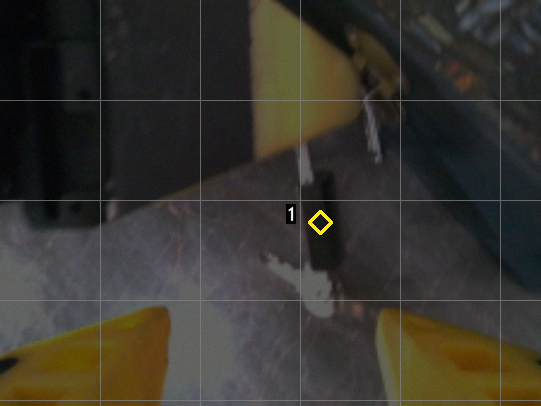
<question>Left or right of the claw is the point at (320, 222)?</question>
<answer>right</answer>
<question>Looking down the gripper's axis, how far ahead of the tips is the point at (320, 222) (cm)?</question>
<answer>2.0</answer>
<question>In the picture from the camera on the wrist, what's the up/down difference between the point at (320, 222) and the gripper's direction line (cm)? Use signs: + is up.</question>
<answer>2.2</answer>
